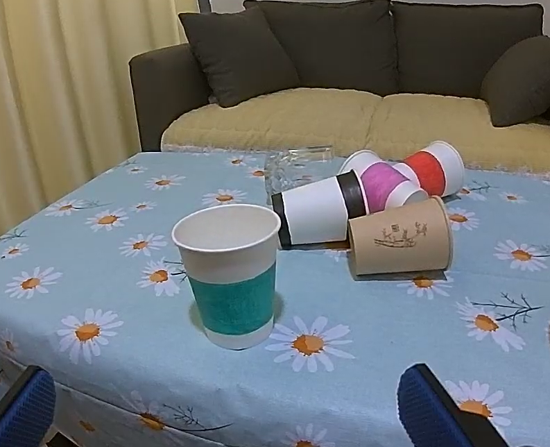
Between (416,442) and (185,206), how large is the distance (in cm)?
48.9

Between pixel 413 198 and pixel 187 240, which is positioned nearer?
pixel 187 240

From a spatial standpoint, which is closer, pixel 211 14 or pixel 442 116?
pixel 442 116

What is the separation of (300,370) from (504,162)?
0.79 m

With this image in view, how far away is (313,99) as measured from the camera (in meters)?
1.20

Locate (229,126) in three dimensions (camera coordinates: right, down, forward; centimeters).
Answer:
(-11.3, -25.2, 108.6)

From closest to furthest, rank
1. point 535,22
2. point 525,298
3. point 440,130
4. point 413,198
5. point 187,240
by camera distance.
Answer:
point 187,240
point 525,298
point 413,198
point 440,130
point 535,22

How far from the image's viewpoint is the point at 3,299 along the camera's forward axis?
373 mm

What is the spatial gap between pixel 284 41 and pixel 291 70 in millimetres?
112

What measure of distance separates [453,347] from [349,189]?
181mm

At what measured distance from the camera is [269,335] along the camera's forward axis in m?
0.32

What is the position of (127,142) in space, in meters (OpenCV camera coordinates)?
(-0.497, -0.282, 1.376)

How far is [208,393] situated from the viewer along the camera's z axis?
27.6 cm

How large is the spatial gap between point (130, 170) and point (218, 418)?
0.54 meters

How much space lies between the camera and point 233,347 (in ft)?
1.00

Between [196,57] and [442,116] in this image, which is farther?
[196,57]

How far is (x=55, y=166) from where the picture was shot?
1096mm

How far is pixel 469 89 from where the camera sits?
4.018 ft

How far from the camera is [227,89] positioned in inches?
47.51

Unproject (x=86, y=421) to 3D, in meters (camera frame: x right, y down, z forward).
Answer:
(-0.187, 0.200, 0.367)

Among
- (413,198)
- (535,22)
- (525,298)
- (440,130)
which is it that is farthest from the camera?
(535,22)

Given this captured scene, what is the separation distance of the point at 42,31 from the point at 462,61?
125.8cm

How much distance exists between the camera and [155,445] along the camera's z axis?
324mm
